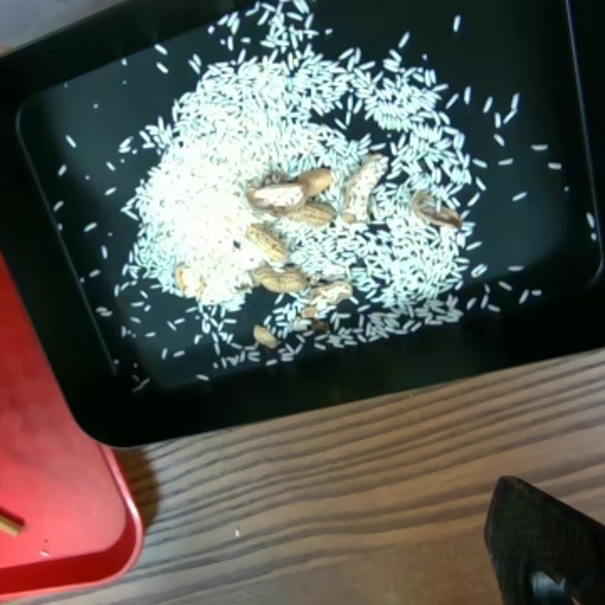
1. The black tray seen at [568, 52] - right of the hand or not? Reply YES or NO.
YES.
